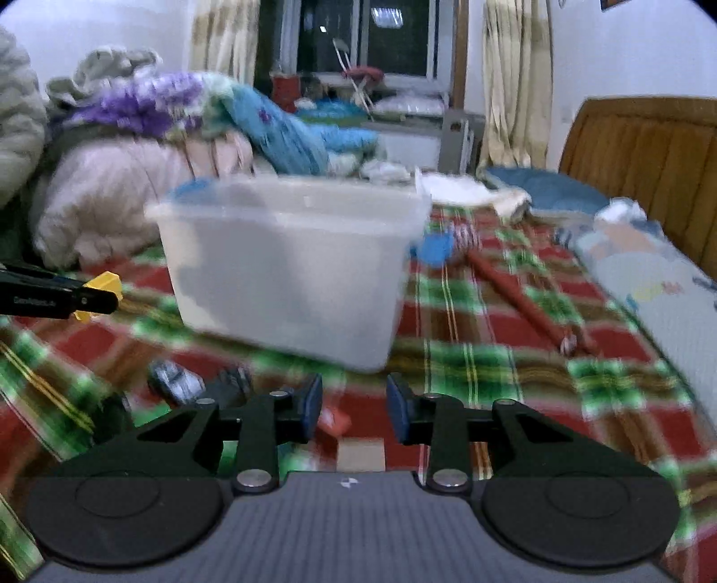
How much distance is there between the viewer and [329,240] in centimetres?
24.8

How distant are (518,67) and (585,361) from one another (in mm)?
2062

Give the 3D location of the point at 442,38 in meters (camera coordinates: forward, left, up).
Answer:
(2.077, -0.733, 2.178)

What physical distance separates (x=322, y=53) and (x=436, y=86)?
1.051 meters

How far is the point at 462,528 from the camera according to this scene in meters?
0.042

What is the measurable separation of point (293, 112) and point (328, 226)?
2.316 meters

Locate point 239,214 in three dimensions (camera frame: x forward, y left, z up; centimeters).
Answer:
(25.4, 9.3, 6.9)

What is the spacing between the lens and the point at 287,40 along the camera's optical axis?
2.279 m

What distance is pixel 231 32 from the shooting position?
1623mm

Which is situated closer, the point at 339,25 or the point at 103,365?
the point at 103,365

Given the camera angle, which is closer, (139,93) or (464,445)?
(464,445)

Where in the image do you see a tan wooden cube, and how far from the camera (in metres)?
[360, 454], 0.192 metres

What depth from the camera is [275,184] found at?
0.413 meters

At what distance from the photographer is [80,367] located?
25.9cm

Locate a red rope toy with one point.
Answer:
(515, 292)

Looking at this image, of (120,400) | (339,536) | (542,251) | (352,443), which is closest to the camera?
(339,536)

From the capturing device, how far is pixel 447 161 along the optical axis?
6.702 ft

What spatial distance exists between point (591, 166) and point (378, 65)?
2.070m

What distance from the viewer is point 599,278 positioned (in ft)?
1.653
